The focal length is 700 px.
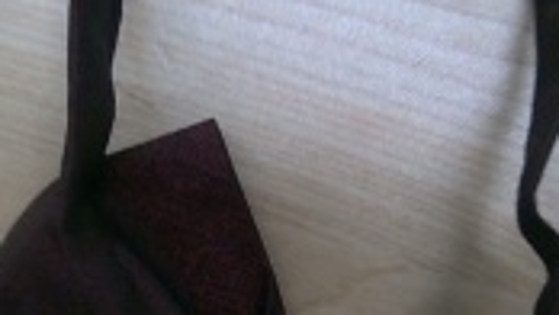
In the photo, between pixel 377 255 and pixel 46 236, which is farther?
pixel 377 255

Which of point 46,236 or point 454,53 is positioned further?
point 454,53

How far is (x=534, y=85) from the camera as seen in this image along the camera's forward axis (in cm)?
12.3

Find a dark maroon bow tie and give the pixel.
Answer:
(175,310)

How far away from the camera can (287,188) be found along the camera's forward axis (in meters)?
0.12

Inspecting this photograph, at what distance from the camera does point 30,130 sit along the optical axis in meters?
0.13

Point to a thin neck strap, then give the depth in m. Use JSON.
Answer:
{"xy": [544, 136], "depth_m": 0.123}

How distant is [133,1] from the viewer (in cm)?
12.6

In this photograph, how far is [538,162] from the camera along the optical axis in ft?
0.40

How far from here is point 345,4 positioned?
124 mm

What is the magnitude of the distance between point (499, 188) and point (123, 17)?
7.3 cm

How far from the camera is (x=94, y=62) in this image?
0.412 ft

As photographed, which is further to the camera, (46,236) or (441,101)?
(441,101)

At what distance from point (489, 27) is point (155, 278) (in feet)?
0.24

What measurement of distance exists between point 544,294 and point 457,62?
1.70 inches

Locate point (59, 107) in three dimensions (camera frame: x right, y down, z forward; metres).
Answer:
(-0.040, -0.009, 0.126)

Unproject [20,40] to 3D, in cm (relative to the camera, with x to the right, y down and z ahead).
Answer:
(-4.7, -2.1, 12.6)

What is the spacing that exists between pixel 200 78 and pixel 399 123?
0.118ft

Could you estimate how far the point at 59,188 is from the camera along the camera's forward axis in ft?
0.33
